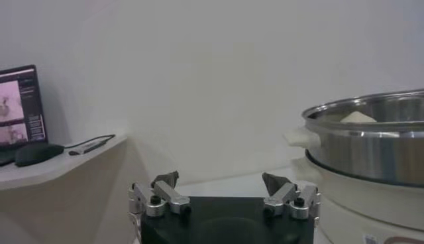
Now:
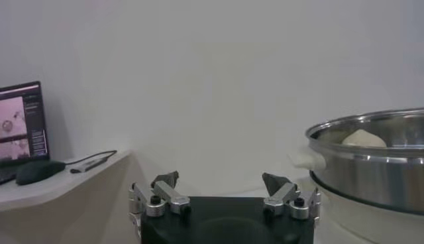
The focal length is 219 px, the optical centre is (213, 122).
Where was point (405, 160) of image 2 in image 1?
[397, 135]
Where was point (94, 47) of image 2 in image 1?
[89, 30]
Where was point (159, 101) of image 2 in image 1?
[156, 85]
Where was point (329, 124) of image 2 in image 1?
[325, 107]
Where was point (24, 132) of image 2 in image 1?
[21, 116]
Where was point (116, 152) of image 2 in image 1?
[114, 136]
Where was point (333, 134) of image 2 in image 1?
[329, 116]
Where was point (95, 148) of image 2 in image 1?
[93, 133]
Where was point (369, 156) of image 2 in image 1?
[363, 132]
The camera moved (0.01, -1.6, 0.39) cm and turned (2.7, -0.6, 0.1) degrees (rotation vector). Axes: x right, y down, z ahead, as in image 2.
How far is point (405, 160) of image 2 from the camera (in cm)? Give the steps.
In image 1: (397, 135)
Lens distortion: small
Without the rotation = (397, 135) rotated by (-2.7, 0.6, -0.1) degrees = (402, 145)
Disparity in y = 145 - 160 = -15 px
Pixels from centre = 145 - 122 = 23 px
Depth = (focal length * move down - pixels from centre * move ahead) / disparity = (219 * (-1.6) - 23 * 0.39) / (-15) = (-350.4 - 8.97) / (-15) = -359.37 / (-15) = 24.0 cm
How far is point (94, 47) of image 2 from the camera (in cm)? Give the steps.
In image 1: (89, 30)
Lens distortion: small
Without the rotation = (89, 30) rotated by (-2.7, 0.6, -0.1) degrees = (94, 43)
Disparity in y = 43 - 47 = -4 px, too small to triangulate
Depth: about 71.3 cm
